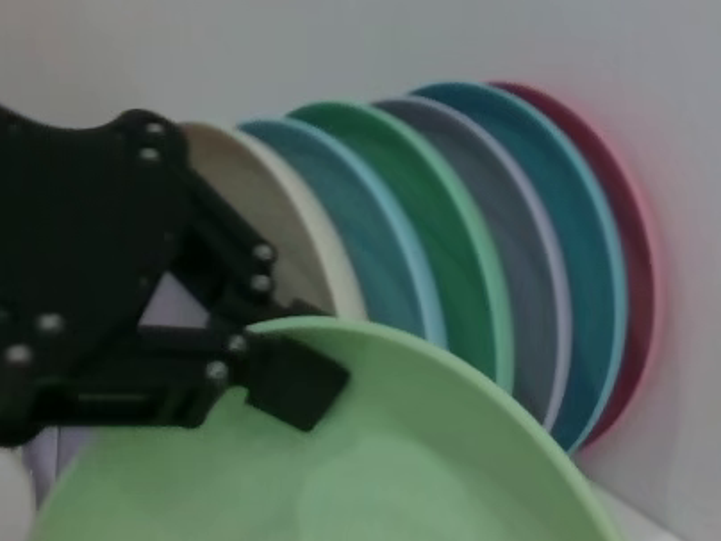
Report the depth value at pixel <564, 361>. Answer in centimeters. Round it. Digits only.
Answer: 44
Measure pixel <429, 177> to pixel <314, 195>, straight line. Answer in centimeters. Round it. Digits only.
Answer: 5
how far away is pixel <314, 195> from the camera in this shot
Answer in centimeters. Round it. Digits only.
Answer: 42
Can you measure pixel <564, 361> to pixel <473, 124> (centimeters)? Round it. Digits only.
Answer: 11
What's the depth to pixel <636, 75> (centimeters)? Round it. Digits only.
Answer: 49
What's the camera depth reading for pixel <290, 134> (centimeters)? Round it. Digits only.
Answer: 43
